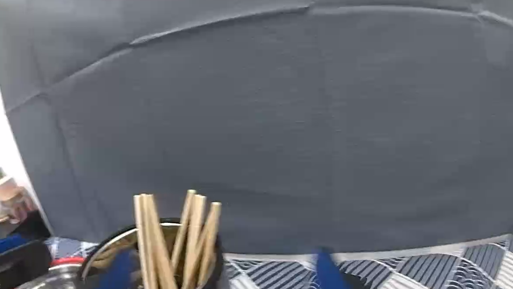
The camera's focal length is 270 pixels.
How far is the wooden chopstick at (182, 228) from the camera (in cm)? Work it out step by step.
Physical size ≈ 6.5 cm
Endpoints: (172, 270), (192, 189)
Apparent size = √((192 - 172)² + (270 - 189)²) = 83 px
Depth = focal length × physical size / apparent size = 270 × 6.5 / 83 = 21.1 cm
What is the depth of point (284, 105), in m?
0.27
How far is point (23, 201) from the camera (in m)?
0.49
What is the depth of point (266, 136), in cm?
29.1
